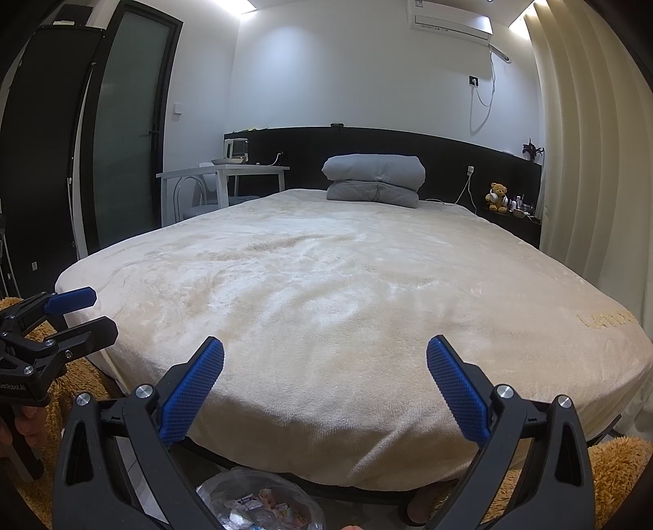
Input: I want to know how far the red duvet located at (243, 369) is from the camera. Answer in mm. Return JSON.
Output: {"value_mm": null}
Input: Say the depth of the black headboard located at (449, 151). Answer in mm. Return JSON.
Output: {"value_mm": 1753}
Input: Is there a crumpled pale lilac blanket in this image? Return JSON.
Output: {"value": false}
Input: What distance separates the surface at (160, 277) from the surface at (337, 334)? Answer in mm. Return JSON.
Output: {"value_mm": 317}
